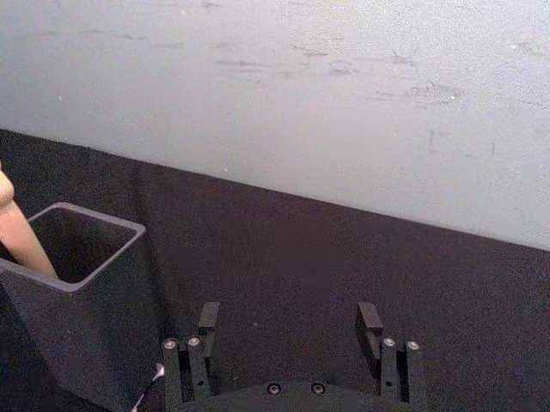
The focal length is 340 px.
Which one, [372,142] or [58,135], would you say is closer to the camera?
[372,142]

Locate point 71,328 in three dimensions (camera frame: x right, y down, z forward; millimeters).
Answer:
(-98, 59, 163)

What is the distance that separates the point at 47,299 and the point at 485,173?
0.415 m

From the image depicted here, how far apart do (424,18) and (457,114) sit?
0.102 meters

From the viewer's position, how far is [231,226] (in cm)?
39.9

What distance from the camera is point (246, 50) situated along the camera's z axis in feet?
1.298

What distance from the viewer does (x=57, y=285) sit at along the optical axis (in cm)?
14.5

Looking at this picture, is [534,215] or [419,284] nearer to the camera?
[419,284]

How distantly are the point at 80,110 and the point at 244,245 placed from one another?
37.2 cm

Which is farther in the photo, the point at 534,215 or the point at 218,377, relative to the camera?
the point at 534,215

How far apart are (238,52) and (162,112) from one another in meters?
0.150

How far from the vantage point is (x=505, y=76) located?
324mm

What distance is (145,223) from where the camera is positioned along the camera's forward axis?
395mm

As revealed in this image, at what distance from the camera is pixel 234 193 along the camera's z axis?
0.455 meters

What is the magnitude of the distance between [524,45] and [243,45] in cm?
28.1

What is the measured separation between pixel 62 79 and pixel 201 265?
1.298 feet

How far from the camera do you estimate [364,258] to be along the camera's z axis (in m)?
0.361

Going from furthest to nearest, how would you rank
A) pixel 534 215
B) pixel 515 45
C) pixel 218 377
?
1. pixel 534 215
2. pixel 515 45
3. pixel 218 377

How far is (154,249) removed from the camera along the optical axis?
359 mm

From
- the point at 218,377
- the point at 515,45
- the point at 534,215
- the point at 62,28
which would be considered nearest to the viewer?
the point at 218,377

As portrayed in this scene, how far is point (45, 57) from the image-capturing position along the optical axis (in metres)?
0.503

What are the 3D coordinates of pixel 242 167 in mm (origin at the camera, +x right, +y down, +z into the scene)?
(-43, -55, 483)

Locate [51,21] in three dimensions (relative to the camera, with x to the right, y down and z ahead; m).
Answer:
(-0.309, -0.257, 0.467)
